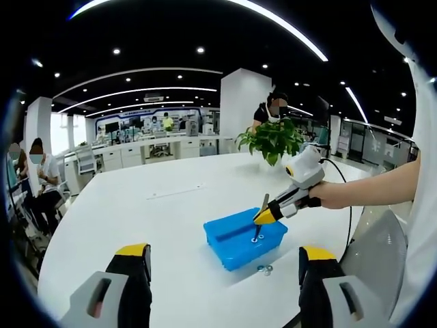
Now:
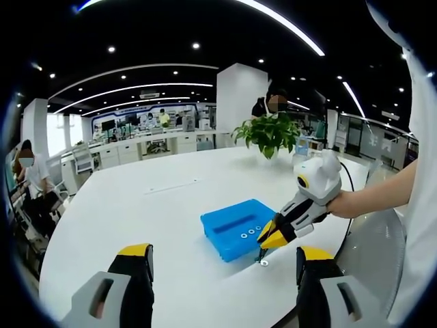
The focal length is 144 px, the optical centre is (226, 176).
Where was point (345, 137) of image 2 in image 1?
[347, 143]
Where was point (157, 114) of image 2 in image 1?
[161, 118]
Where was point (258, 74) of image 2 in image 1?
[262, 80]
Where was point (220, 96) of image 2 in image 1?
[223, 101]
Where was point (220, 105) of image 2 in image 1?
[224, 110]
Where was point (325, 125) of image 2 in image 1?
[328, 131]
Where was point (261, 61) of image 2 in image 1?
[265, 66]
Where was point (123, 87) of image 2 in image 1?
[128, 89]
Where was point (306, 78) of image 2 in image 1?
[309, 84]
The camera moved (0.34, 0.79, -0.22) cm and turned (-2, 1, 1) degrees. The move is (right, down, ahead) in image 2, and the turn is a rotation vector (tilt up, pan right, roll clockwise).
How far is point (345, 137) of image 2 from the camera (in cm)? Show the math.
Match in image 1: (347, 143)
Lens distortion: too large to triangulate
Depth ≈ 420.3 cm
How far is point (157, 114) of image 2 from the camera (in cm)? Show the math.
Match in image 1: (161, 118)
Lens distortion: too large to triangulate
Depth ≈ 454.5 cm
